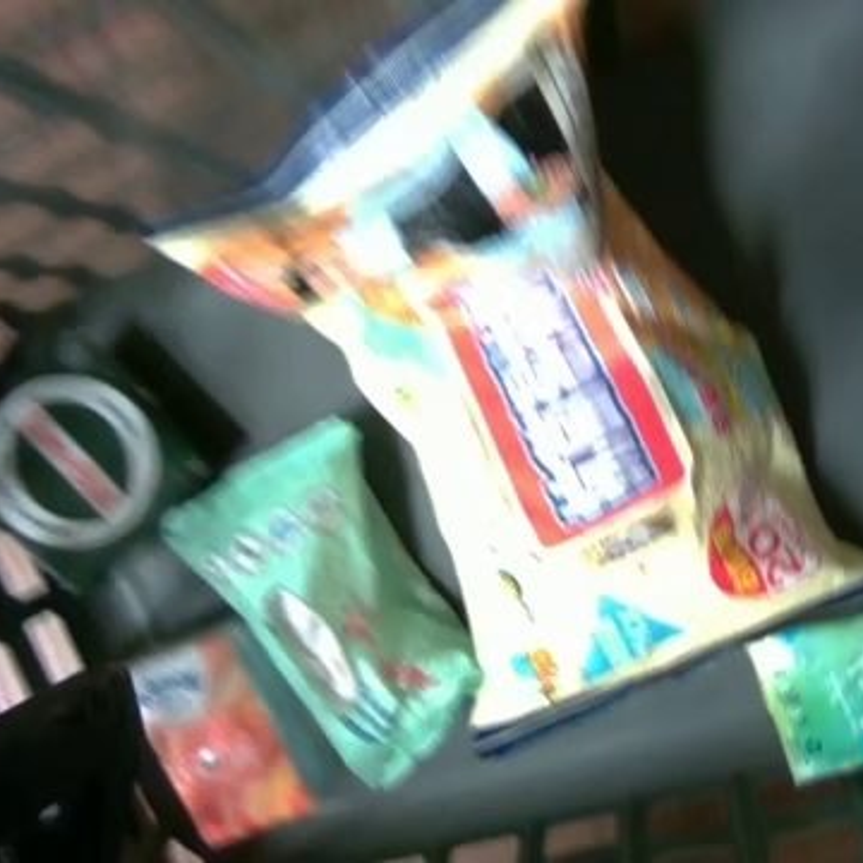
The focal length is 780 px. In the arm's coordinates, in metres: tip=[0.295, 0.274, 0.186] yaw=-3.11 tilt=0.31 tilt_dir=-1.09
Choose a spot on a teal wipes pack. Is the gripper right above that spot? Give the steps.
Teal wipes pack: at (284, 535)
Going straight down, the gripper lands at: (561, 487)
Error right in the image: about -0.090 m
Error up in the image: about -0.026 m
Image right, in the arm's axes = (cos(yaw), sin(yaw)) = (cos(-3.11), sin(-3.11)) = (-1.000, -0.032)
Image up, in the arm's axes = (-sin(yaw), cos(yaw)) = (0.032, -1.000)
Move = error right * image right + error up * image up = -0.090 * (-1.000, -0.032) + (-0.026) * (0.032, -1.000) = (0.089, 0.029) m
Target = tip + move = (0.295, 0.274) + (0.089, 0.029) = (0.384, 0.303) m
Distance to move = sqrt(0.089^2 + 0.029^2) = 0.094 m
Lined up (within 0.02 m)? 0.094 >= 0.02, so no
